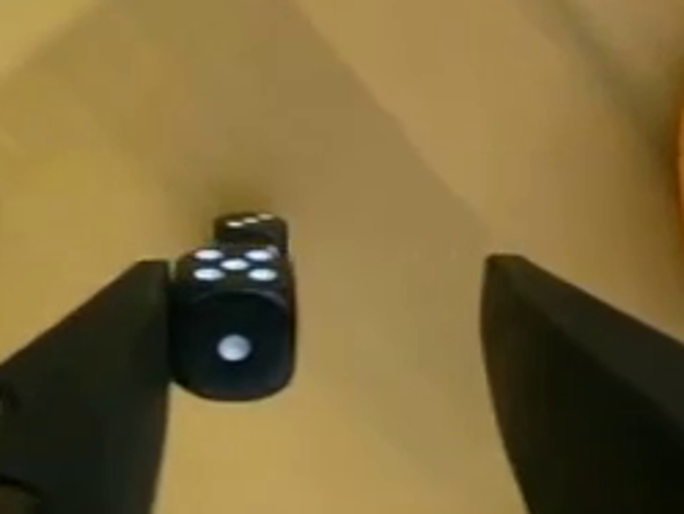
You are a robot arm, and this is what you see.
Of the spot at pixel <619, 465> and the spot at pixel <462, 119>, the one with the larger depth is the spot at pixel <462, 119>.
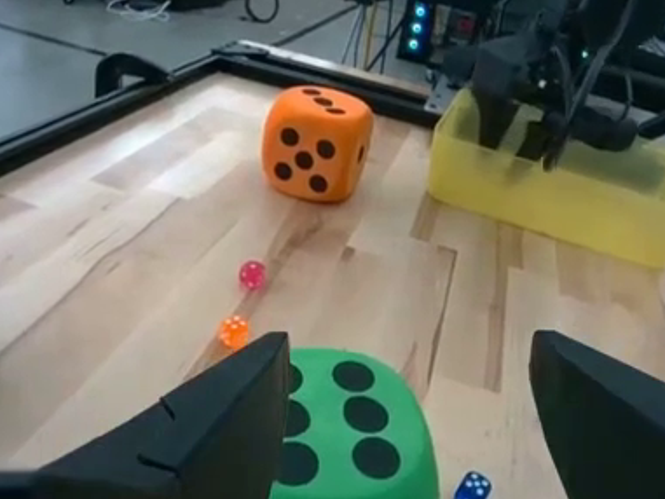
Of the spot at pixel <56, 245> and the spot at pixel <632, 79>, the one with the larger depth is the spot at pixel <632, 79>.
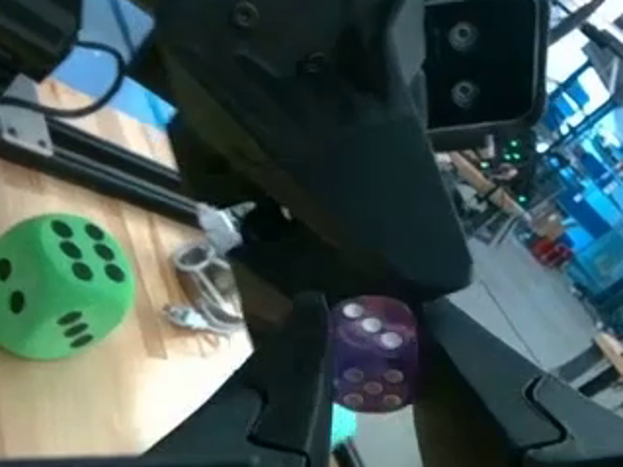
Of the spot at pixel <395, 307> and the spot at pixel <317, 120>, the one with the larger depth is the spot at pixel <317, 120>.
